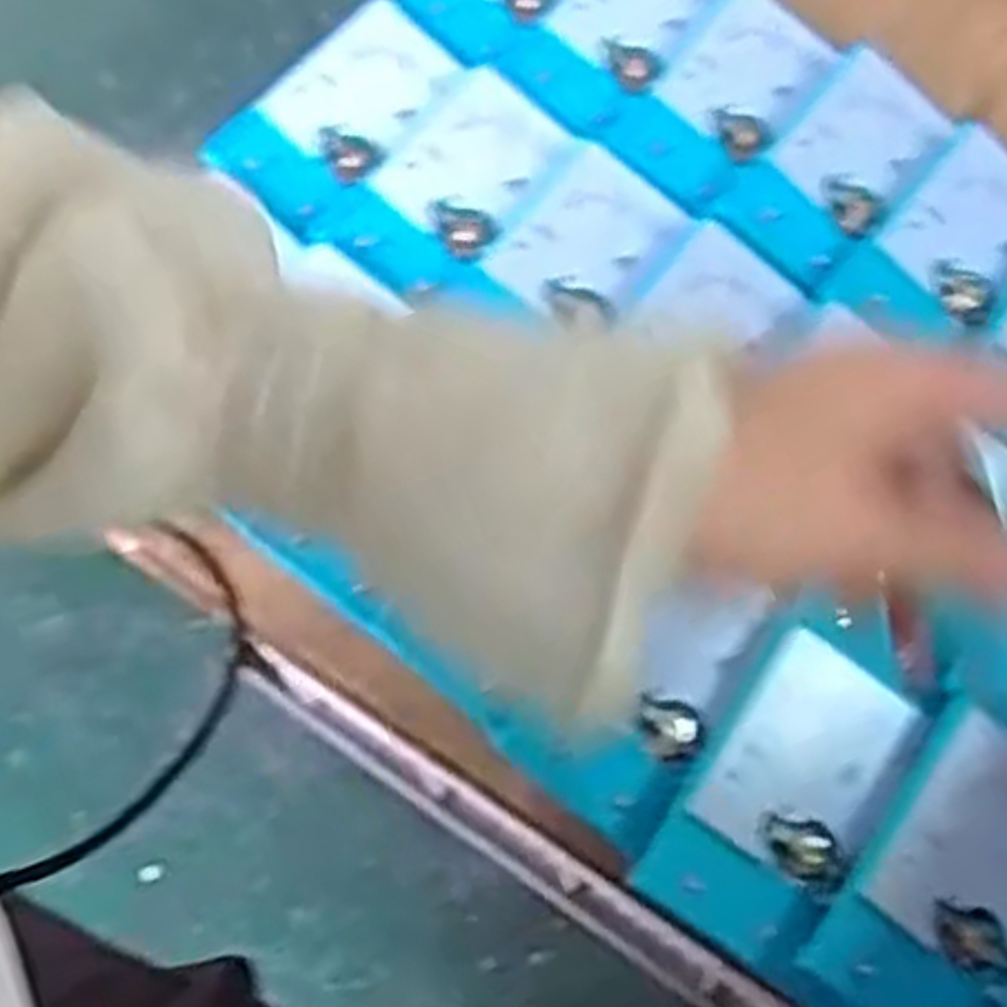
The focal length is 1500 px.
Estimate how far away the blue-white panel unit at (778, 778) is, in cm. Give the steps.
Opposite edges: (889, 658), (719, 952)
Real span ~ 12.1 cm
Span in the image = sqrt((889 - 719)**2 + (952 - 658)**2) = 340 px
Distance = focal length * real span / span in the image = 1500 * 12.1 / 340 = 53.4 cm
